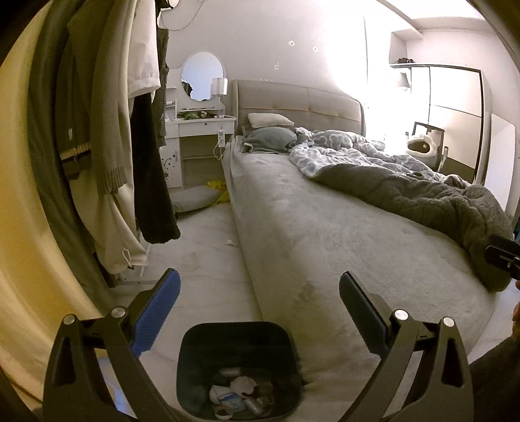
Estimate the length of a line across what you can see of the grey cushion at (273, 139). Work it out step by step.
True span ≈ 36.6 cm
Edges: (244, 138), (296, 140)
Span in the image = √((296 - 244)² + (140 - 138)²) = 52 px
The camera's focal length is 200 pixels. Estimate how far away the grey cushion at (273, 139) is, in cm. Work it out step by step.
Depth = focal length · true span / span in the image = 200 · 36.6 / 52 = 140.8 cm
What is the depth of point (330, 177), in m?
0.635
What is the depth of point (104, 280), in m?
0.517
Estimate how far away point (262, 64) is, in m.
1.584
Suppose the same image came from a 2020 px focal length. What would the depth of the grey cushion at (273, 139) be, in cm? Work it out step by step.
Depth = focal length · true span / span in the image = 2020 · 36.6 / 52 = 1421.8 cm
